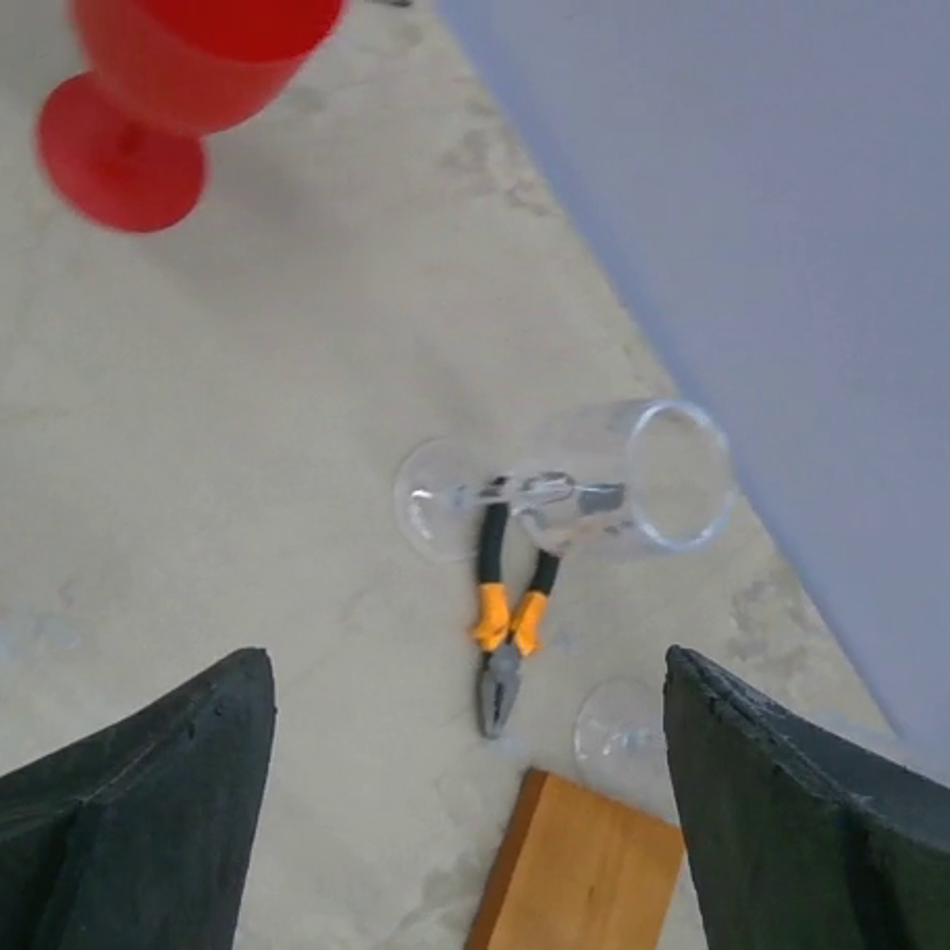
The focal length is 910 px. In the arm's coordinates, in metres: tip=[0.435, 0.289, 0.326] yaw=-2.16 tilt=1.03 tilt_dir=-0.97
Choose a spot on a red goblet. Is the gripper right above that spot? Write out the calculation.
Red goblet: pixel (196, 61)
Spot straight below the gripper: (115, 631)
Offset right in the picture ≈ -0.016 m, after correcting for the viewing angle (in raw pixels, the point is right of the landing spot)
Offset up in the picture ≈ 0.175 m
Picture right, in the arm's axes = (cos(yaw), sin(yaw)) = (cos(-2.16), sin(-2.16)) = (-0.556, -0.831)
Picture up, in the arm's axes = (-sin(yaw), cos(yaw)) = (0.831, -0.556)
Move = offset right × picture right + offset up × picture up = -0.016 × (-0.556, -0.831) + 0.175 × (0.831, -0.556) = (0.154, -0.084) m
Goal = tip + move = (0.435, 0.289) + (0.154, -0.084) = (0.589, 0.205) m
Length of the move = √(0.154² + (-0.084)²) = 0.175 m
Lined up (within 0.02 m)? 0.175 ≥ 0.02, so no
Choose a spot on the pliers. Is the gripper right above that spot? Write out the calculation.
Pliers: pixel (504, 632)
Spot straight below the gripper: (115, 631)
Offset right in the picture ≈ 0.199 m
Offset up in the picture ≈ -0.003 m
Picture right, in the arm's axes = (cos(yaw), sin(yaw)) = (cos(-2.16), sin(-2.16)) = (-0.556, -0.831)
Picture up, in the arm's axes = (-sin(yaw), cos(yaw)) = (0.831, -0.556)
Move = offset right × picture right + offset up × picture up = 0.199 × (-0.556, -0.831) + (-0.003) × (0.831, -0.556) = (-0.113, -0.164) m
Goal = tip + move = (0.435, 0.289) + (-0.113, -0.164) = (0.322, 0.125) m
Length of the move = √((-0.113)² + (-0.164)²) = 0.199 m
Lined up (within 0.02 m)? 0.199 ≥ 0.02, so no
